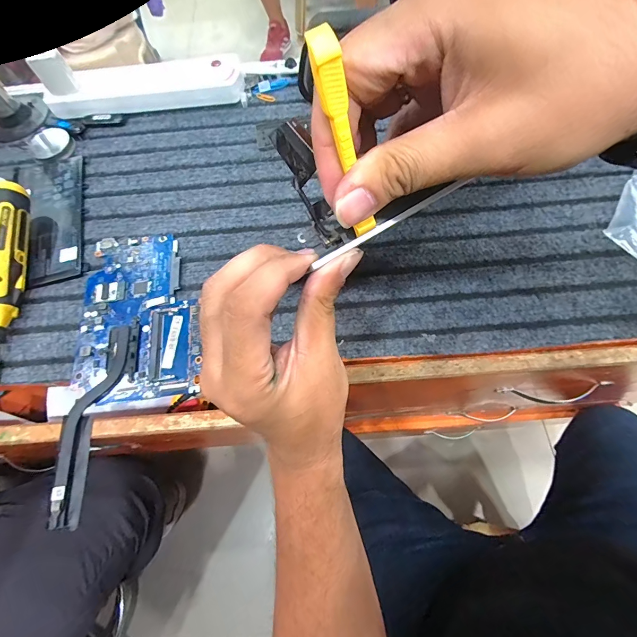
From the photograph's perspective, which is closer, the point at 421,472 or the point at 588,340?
the point at 588,340

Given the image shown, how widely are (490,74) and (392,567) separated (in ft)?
1.63

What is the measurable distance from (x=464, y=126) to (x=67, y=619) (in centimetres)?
64.5

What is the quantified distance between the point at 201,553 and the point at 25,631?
0.63 metres

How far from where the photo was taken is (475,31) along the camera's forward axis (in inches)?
4.19

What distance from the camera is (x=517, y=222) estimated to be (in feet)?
1.26

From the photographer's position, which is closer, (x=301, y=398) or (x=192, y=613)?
(x=301, y=398)

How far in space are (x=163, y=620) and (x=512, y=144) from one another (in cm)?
121.6

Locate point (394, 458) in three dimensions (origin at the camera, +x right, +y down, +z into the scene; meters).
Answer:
(0.216, 0.399, 0.983)

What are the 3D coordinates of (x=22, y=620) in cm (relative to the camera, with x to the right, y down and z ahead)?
(-35.1, 35.9, 40.9)

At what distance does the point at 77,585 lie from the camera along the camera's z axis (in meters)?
0.43

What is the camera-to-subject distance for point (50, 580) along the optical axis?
0.43 m

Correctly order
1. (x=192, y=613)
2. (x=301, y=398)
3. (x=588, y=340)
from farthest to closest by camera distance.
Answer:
(x=192, y=613) → (x=588, y=340) → (x=301, y=398)

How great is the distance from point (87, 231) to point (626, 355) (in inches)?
22.83

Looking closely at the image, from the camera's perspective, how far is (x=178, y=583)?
910 mm

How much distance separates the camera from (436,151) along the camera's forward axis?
0.13 metres

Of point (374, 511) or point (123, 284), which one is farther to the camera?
point (374, 511)

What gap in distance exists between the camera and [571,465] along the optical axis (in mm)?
583

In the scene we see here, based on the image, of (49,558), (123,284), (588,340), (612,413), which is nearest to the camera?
(588,340)

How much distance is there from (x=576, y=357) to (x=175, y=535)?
104.5 cm

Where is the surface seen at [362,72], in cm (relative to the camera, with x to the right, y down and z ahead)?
(1.5, -8.4, 11.8)

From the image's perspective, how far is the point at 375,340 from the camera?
1.104ft

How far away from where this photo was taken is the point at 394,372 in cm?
32.7
